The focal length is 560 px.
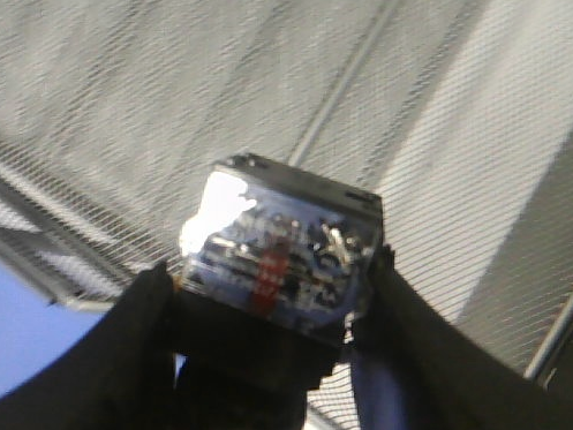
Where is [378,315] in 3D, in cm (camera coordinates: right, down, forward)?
(1.7, 1.8, 10.5)

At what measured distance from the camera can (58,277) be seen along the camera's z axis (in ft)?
0.74

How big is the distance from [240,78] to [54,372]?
13.47 inches

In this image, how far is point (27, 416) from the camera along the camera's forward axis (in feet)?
0.22

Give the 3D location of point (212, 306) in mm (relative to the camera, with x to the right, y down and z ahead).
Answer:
(-14, 17, 110)

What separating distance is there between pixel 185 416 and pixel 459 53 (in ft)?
1.08

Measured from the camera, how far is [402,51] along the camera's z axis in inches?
15.02

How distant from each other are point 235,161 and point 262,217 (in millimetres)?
14

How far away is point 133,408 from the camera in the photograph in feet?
0.28

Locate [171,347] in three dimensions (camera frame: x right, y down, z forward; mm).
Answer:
(-22, 26, 111)

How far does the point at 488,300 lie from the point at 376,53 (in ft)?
0.58

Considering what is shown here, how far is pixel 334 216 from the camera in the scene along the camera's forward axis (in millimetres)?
106

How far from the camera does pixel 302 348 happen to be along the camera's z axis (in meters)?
0.11

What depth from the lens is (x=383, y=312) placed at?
10.2cm

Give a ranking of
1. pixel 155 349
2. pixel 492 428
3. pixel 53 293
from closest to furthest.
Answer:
pixel 492 428, pixel 155 349, pixel 53 293

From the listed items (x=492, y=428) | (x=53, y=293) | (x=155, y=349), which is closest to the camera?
(x=492, y=428)

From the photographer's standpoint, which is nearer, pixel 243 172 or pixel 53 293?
pixel 243 172

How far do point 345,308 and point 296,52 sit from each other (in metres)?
0.32

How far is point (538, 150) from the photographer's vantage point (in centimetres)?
36.4

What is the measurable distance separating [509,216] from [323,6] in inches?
7.37

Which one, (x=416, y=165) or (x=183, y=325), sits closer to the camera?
(x=183, y=325)

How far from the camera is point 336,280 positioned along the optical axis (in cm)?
10.6

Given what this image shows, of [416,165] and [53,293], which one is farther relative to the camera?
[416,165]
